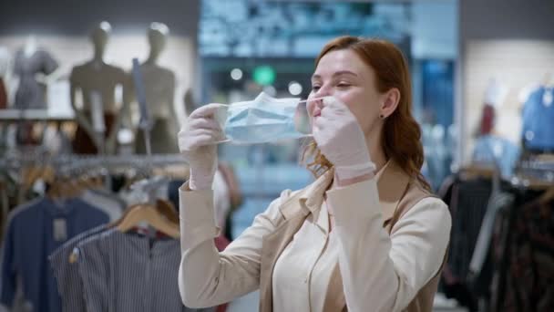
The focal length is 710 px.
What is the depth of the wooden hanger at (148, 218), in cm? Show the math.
Edges: (114, 223), (179, 231)
Actual size ~ 19.1 cm
Apparent size = sqrt((179 - 114)**2 + (231 - 223)**2) = 65 px
Depth = focal length * actual size / apparent size = 710 * 19.1 / 65 = 208.6 cm
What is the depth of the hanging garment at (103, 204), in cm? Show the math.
Edges: (85, 190), (120, 217)
Actual size ~ 19.1 cm
Apparent size = sqrt((120 - 85)**2 + (217 - 190)**2) = 44 px
Depth = focal length * actual size / apparent size = 710 * 19.1 / 44 = 308.2 cm
